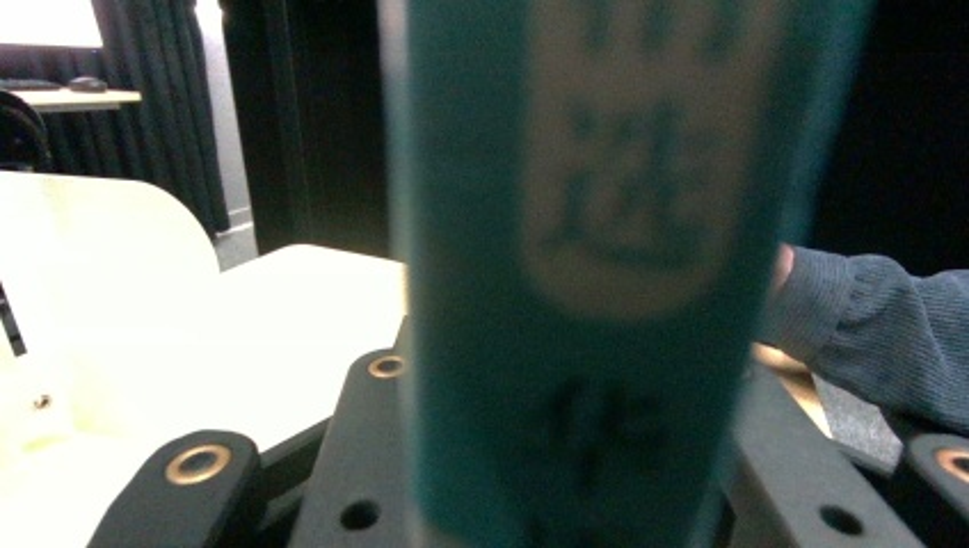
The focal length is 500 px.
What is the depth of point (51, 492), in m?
0.278
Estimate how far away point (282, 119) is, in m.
1.346
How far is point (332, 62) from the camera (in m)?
1.310
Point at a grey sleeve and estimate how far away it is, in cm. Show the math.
Location: (878, 332)
Edges: (861, 397), (885, 257)
Size in the image = √((885 − 861)² + (397 − 257)²) = 142 px
Physical size ≈ 10.2 cm
Distance from the camera = focal length × physical size / size in the image = 500 × 10.2 / 142 = 35.9 cm
